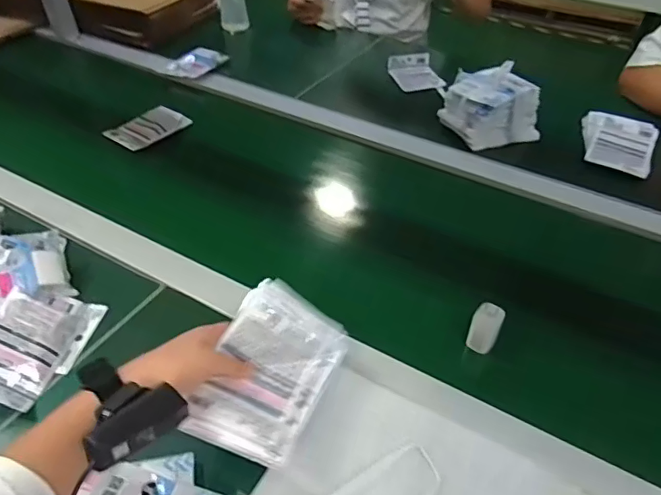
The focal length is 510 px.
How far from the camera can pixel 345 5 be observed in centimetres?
137.8

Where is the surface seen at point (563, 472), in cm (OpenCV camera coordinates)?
(22.4, 21.6, 47.7)

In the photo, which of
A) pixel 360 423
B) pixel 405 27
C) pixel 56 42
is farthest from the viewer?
pixel 405 27

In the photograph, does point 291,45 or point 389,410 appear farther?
point 291,45

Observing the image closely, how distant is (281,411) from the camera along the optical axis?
0.484 metres

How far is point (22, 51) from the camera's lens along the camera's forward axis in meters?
1.244

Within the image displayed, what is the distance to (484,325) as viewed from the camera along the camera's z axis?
1.933 ft

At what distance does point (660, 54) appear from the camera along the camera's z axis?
100.4 cm

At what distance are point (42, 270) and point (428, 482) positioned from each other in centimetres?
51.2

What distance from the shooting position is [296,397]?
496mm

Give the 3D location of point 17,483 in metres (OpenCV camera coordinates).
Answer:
(-0.208, 0.157, 0.346)

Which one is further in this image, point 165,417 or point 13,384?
point 13,384

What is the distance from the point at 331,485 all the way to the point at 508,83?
0.734 metres

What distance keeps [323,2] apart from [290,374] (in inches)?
41.46

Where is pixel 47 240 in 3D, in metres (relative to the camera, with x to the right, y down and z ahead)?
(-0.370, -0.009, 0.683)

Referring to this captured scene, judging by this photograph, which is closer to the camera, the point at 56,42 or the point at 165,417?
the point at 165,417

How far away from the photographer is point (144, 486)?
1.552 ft

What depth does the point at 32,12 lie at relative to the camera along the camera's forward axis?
1442mm

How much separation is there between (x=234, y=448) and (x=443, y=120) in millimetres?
710

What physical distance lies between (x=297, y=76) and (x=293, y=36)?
9.8cm

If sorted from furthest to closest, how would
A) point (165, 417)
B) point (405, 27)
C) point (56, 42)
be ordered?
point (405, 27)
point (56, 42)
point (165, 417)

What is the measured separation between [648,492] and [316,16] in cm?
120.6

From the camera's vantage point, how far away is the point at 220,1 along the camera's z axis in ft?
4.119
